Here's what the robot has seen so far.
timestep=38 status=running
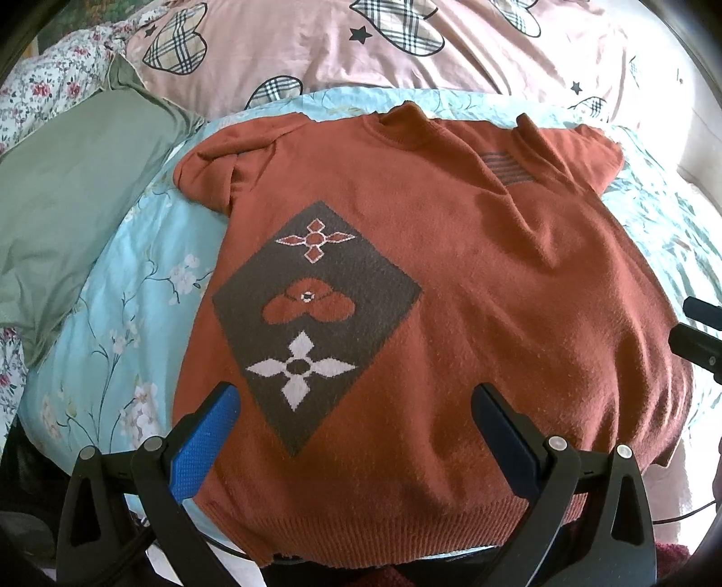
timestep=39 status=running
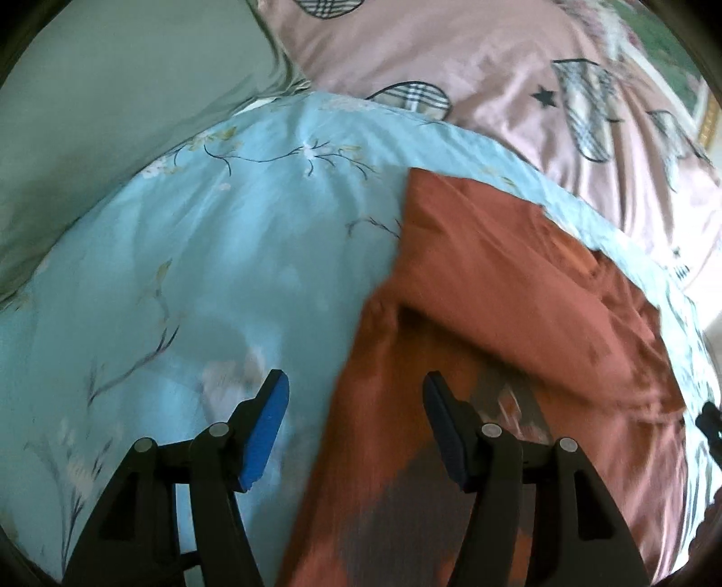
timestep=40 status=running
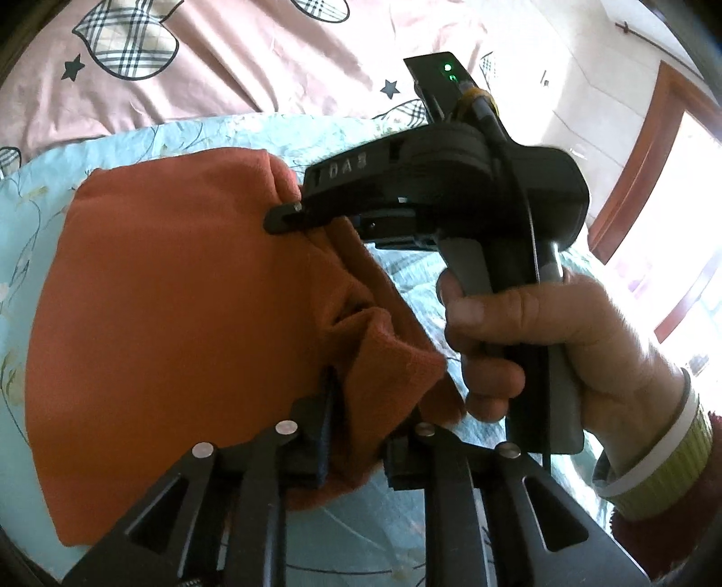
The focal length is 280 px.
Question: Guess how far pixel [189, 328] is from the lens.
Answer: About 12.3 cm.

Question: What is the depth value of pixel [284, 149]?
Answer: That's 32.2 cm.

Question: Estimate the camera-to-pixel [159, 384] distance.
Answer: I'd say 10.4 cm.

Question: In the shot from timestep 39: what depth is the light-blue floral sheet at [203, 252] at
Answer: Maybe 16.8 cm.

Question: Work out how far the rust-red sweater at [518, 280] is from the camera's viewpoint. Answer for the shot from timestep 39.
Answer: Its depth is about 21.2 cm.

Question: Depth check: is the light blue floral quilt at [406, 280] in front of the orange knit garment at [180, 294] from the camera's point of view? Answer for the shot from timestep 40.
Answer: no

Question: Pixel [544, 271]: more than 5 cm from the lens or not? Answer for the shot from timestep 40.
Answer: yes

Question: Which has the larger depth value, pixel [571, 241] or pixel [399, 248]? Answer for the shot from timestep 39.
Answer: That would be pixel [571, 241].

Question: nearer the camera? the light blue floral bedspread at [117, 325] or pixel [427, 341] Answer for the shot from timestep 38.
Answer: Pixel [427, 341] is in front.

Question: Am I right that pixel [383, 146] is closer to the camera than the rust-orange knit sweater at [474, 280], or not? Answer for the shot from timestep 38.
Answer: no

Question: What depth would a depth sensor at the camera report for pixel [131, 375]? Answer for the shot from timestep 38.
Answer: Maybe 19.2 cm.

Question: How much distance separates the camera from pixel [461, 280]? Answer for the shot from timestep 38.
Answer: Around 22.3 cm.

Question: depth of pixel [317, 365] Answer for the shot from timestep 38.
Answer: Somewhere near 18.1 cm.

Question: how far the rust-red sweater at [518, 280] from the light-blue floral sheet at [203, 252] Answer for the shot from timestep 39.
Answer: 24.9 cm

